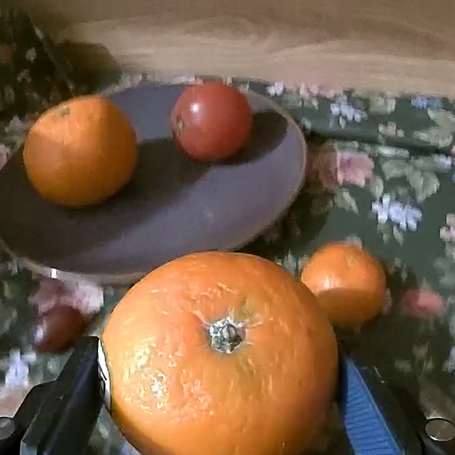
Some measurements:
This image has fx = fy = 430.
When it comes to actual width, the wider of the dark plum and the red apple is the red apple.
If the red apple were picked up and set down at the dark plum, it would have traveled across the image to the left.
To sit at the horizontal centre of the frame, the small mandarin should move left.
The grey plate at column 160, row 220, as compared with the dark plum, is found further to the right in the image.
